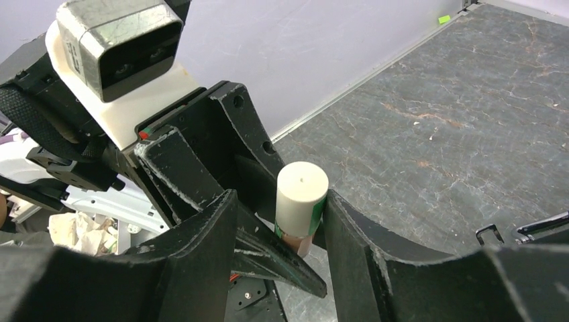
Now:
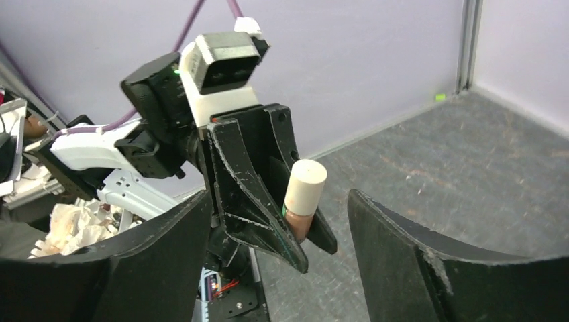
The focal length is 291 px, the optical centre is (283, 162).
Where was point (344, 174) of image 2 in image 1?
[343, 131]
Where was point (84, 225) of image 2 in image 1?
[82, 231]
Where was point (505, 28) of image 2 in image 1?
out of view
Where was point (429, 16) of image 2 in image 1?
out of view
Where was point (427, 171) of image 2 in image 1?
[438, 112]
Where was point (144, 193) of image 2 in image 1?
[117, 196]
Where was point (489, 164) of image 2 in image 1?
[512, 90]
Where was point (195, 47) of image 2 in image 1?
moved
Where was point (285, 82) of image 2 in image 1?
[257, 37]
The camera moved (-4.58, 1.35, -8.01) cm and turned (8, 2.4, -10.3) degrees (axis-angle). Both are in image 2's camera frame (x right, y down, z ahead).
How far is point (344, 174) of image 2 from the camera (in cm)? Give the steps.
In image 1: (343, 131)
Lens distortion: small
Without the rotation = (343, 131) rotated by (-8, -2.4, 10.3) degrees = (331, 182)
Shift in x = 331 - 344 = -13 px
Pixels from centre = 331 - 283 = 48 px
Depth = (focal length * move right - pixels from centre * move ahead) / shift = (291 * (-4.58) - 48 * (-8.01)) / (-13) = (-1332.78 - (-384.48)) / (-13) = -948.3 / (-13) = 72.9 cm
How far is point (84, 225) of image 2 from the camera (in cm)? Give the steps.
In image 1: (82, 231)
Lens distortion: small
Without the rotation = (82, 231) rotated by (-8, -2.4, 10.3) degrees = (42, 237)
Shift in x = 42 - 84 = -42 px
Pixels from centre = 42 - 283 = -241 px
Depth = (focal length * move right - pixels from centre * move ahead) / shift = (291 * (-4.58) - (-241) * (-8.01)) / (-42) = (-1332.78 - 1930.41) / (-42) = -3263.19 / (-42) = 77.7 cm
